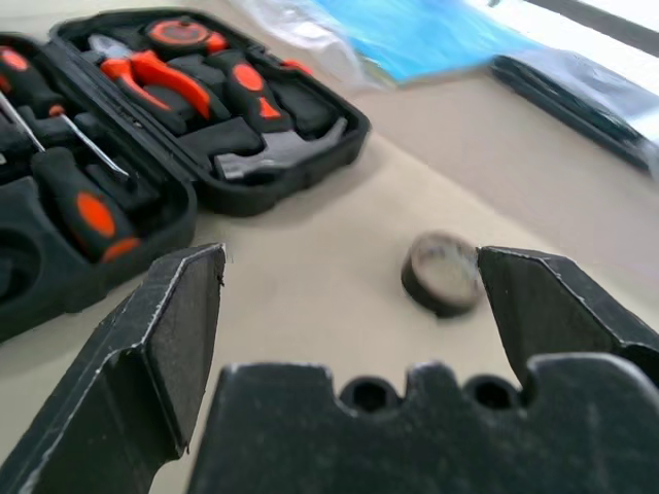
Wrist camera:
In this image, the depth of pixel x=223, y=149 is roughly 26.3 cm.
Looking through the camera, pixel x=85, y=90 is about 26.9 cm away.
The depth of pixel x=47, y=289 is 17.5 cm.
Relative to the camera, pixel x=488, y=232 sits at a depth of 28.5 cm.
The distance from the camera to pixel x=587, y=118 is 41.2 cm.
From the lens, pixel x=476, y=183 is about 32.4 cm away.
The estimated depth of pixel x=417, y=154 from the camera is 33.7 cm.
